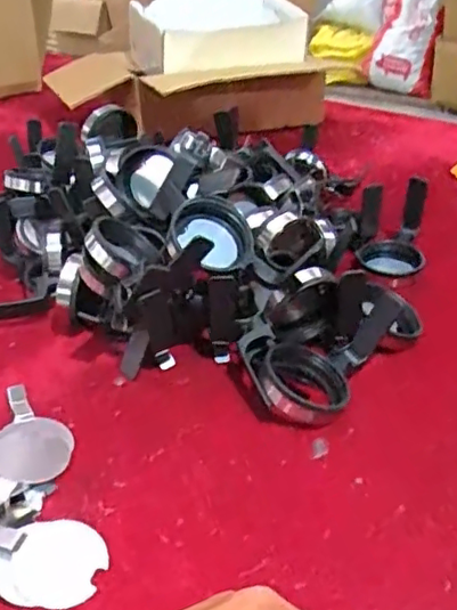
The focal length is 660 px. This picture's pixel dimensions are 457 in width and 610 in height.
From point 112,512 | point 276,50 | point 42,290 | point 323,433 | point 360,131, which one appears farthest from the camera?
point 360,131

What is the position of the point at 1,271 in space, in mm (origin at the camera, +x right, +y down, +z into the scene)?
(-264, -39, 758)

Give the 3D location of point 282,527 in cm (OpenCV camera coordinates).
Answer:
(3.5, 14.7, 44.5)

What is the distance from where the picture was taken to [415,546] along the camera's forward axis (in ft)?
1.430

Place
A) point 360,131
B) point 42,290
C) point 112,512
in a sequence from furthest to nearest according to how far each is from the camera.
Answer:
1. point 360,131
2. point 42,290
3. point 112,512

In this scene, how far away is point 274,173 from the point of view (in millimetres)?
737

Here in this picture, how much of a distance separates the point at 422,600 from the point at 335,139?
3.559 ft

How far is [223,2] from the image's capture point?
124.6 centimetres

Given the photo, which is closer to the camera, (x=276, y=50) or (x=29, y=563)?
(x=29, y=563)

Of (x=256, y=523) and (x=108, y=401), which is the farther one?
(x=108, y=401)

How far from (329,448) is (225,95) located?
2.486 ft

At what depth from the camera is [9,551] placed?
0.416 metres

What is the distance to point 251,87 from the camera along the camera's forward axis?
1105mm

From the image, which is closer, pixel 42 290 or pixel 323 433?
pixel 323 433

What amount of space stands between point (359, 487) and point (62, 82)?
108.0cm

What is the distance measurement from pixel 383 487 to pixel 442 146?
0.867 metres

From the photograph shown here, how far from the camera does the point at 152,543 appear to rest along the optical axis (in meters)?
0.434

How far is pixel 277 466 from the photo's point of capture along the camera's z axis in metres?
0.494

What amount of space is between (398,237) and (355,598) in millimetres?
486

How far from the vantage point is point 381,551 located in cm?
43.2

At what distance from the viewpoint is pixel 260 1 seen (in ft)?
4.107

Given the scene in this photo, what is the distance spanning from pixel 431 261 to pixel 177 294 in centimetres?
33.9

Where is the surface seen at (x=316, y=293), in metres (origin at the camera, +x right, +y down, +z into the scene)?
(0.082, -0.011, 0.619)
